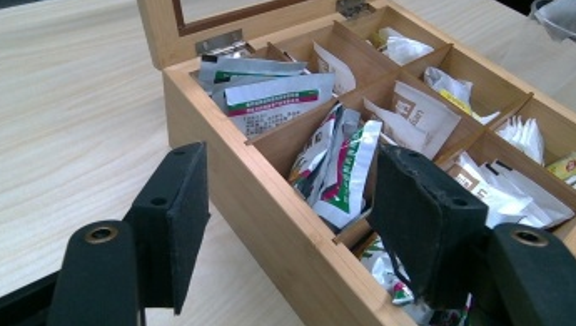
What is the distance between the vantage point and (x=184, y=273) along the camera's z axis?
0.257 ft

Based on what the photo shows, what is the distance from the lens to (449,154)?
0.22m

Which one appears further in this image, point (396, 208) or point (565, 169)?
point (565, 169)

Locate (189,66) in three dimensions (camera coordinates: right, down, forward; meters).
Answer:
(-0.064, -0.063, 0.228)

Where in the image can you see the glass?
(556, 24)

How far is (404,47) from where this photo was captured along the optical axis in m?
0.29

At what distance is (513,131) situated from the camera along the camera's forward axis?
0.866ft

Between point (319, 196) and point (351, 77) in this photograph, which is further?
point (351, 77)

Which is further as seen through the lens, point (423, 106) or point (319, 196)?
point (423, 106)

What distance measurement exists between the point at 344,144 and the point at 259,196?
0.06 meters

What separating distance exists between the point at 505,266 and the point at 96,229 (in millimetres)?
74

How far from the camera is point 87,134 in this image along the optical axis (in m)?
0.27

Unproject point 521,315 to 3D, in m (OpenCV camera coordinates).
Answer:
(0.035, 0.023, 0.058)

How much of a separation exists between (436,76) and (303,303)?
203 mm

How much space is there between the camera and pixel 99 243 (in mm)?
63

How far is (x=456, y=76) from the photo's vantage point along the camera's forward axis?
309mm

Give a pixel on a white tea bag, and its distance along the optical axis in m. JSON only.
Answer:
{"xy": [575, 7], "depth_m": 0.325}

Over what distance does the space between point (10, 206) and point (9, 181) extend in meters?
0.02

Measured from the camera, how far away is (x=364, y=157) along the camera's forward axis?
8.51 inches
